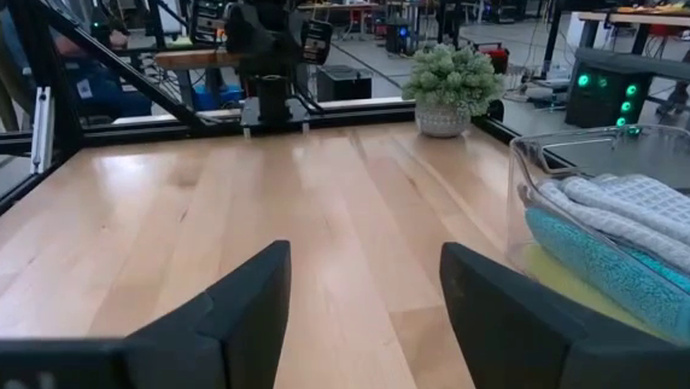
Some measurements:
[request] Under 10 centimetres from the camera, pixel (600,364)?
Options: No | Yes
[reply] Yes
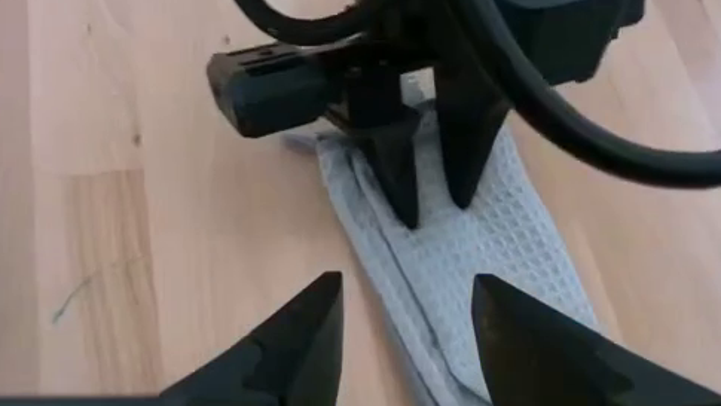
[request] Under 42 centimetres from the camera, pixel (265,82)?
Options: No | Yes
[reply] Yes
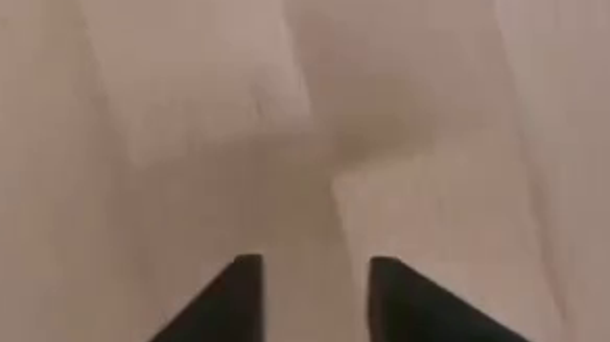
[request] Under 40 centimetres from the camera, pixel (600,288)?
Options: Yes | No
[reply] Yes
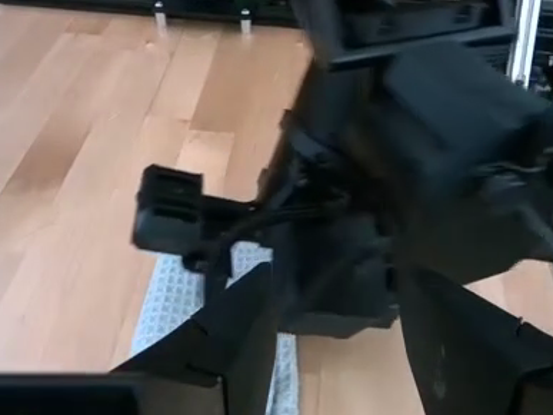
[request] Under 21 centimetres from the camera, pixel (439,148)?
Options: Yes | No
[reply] Yes
